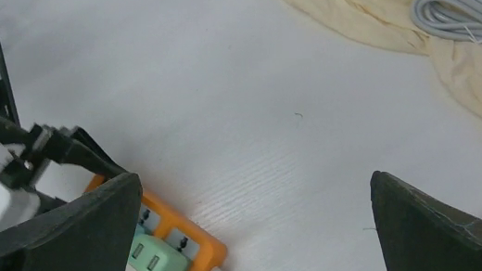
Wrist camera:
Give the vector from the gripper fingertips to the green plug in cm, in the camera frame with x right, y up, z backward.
(-7.7, -9.2, -18.2)
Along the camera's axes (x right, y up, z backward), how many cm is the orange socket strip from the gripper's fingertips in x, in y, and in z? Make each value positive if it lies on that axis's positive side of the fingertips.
(-3.9, -9.1, -20.5)
